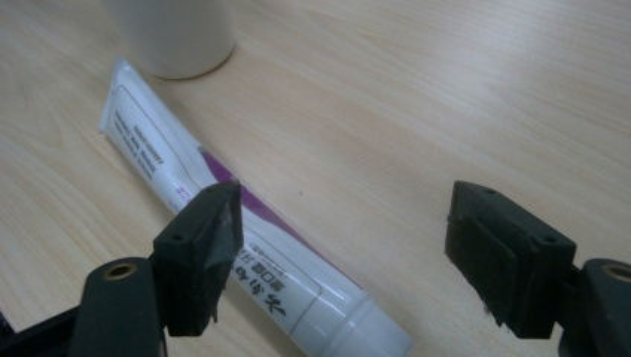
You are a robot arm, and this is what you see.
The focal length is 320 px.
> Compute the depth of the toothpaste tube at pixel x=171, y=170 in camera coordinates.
13.6 centimetres
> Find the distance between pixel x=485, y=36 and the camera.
22.9 centimetres
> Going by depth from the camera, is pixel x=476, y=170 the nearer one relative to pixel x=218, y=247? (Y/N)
N
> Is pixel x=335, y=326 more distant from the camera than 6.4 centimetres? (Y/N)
Y
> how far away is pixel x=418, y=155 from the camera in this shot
17.5 centimetres
